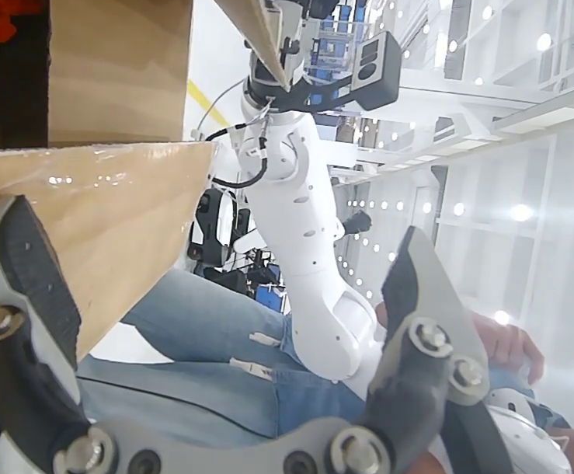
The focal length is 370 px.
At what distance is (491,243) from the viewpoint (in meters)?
7.575

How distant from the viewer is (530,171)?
716.3 cm

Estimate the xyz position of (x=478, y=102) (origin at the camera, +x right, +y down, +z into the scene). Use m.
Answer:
(3.576, -2.526, 7.265)

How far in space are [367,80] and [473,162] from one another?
8.756m

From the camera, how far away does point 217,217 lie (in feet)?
10.294

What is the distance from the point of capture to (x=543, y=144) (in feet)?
22.870

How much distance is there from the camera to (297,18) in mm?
335

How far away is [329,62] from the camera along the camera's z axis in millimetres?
7186

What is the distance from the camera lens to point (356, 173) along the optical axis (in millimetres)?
8008

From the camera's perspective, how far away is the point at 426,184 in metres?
8.497

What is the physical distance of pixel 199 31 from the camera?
8.503ft

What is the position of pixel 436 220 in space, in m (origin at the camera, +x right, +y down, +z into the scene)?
(3.219, -0.376, 8.578)

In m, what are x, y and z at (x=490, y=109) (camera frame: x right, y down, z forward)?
(3.818, -2.388, 7.317)
